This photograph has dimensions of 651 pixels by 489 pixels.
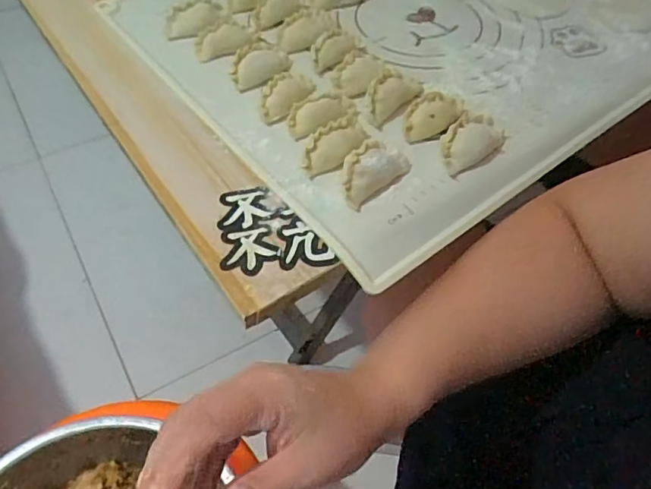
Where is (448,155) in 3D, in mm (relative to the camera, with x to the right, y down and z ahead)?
(88, -64, 385)

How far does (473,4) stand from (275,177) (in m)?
0.304

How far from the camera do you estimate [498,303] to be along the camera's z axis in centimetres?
32.9

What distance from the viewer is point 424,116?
15.87 inches

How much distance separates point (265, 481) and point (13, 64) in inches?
53.21

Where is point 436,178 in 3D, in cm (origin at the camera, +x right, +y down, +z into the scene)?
(8.0, -4.7, 38.3)

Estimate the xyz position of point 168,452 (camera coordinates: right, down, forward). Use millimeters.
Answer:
(-69, 91, 234)

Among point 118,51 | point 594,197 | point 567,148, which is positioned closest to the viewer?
point 594,197

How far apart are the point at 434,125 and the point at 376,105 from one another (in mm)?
47

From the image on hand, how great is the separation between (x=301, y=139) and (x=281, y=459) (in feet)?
0.765

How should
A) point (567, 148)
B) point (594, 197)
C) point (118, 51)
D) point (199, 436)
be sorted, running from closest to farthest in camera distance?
point (199, 436) → point (594, 197) → point (567, 148) → point (118, 51)

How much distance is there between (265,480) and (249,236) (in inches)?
6.08

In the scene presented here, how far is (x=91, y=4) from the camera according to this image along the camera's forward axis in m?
0.502

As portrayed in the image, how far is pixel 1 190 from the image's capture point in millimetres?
1112

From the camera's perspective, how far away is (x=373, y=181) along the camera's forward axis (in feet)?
1.208

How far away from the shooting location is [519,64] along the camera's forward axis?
18.53 inches

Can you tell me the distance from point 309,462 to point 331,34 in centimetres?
34.6

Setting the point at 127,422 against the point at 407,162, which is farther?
the point at 127,422

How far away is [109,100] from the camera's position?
42.2cm

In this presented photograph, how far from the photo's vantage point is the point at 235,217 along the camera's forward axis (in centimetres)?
36.2

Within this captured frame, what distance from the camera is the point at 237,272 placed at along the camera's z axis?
1.096 feet

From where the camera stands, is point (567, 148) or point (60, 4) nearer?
point (567, 148)

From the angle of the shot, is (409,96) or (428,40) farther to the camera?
(428,40)
